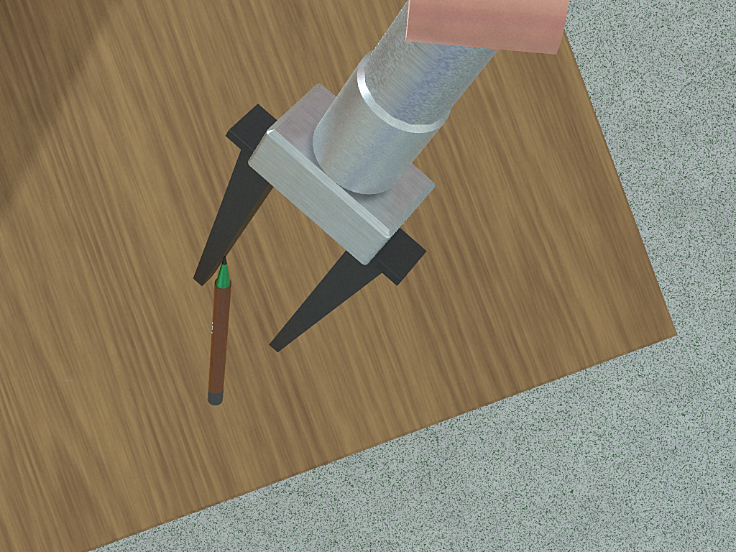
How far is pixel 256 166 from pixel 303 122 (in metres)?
0.03

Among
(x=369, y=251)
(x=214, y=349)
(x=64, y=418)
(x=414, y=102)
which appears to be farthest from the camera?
(x=64, y=418)

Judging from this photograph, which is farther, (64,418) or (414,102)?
(64,418)

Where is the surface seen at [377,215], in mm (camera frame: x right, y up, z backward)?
(4, 27, -583)

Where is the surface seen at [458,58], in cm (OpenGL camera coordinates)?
(3.5, 8.4, -50.4)

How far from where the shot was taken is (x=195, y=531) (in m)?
1.69

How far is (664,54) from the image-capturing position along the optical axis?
170.3 cm

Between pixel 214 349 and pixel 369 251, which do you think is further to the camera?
pixel 214 349

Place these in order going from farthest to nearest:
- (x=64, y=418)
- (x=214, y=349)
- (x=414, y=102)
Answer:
(x=64, y=418) > (x=214, y=349) > (x=414, y=102)

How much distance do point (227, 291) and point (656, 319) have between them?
1.000ft

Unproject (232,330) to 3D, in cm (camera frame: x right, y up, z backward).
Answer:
(-8.9, -3.6, -86.1)

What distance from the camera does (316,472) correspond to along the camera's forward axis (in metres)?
1.69

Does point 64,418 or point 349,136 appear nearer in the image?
point 349,136

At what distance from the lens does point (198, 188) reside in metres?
0.86

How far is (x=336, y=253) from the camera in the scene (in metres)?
0.86

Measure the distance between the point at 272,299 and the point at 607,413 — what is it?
92.8 centimetres

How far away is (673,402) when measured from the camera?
5.562 feet

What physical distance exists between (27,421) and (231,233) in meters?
0.27

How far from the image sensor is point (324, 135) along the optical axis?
572mm

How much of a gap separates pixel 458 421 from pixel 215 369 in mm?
961

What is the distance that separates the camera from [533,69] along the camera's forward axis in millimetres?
864

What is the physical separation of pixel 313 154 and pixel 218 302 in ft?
0.53

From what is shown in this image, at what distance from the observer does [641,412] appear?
1.70 meters
